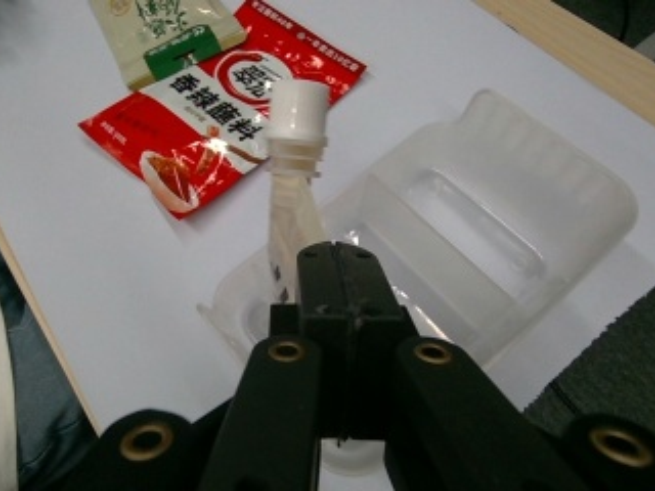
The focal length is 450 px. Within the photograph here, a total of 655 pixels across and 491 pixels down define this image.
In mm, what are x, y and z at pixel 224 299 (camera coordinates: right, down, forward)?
(-79, 41, 332)

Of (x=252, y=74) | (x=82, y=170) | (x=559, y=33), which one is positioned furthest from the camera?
(x=559, y=33)

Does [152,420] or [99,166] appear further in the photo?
[99,166]

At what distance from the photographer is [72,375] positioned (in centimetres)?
31.6

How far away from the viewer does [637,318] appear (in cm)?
105.3

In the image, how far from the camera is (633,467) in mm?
55

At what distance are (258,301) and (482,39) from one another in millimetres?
338

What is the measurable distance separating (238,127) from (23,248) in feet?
0.70

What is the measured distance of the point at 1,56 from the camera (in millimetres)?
452

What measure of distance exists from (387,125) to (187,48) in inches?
8.54

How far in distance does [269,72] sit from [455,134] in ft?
0.64

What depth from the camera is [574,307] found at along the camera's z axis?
0.34 metres

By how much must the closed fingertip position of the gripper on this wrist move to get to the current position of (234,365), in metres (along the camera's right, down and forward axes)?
(-0.066, 0.079, 0.202)

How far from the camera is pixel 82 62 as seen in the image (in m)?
0.44

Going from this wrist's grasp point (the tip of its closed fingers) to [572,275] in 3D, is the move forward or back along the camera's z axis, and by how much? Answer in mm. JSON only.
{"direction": "forward", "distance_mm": 168}

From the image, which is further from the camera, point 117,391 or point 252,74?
point 252,74

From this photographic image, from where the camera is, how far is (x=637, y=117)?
1.348 ft

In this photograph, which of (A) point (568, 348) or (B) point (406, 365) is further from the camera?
(A) point (568, 348)

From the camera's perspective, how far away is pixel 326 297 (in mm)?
89

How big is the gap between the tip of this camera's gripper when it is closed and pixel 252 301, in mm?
231

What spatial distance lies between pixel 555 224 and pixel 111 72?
0.43 m

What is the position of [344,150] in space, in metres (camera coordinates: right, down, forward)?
(0.014, -0.084, 0.394)

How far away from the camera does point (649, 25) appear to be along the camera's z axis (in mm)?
1427

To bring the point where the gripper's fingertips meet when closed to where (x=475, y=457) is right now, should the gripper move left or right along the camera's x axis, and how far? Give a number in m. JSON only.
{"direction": "right", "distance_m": 0.018}

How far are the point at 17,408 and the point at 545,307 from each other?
0.45 metres

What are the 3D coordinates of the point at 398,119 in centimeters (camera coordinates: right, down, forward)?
(6.3, -11.4, 40.9)

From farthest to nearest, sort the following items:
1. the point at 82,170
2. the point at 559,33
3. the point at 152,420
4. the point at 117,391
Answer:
the point at 559,33 > the point at 82,170 > the point at 117,391 > the point at 152,420
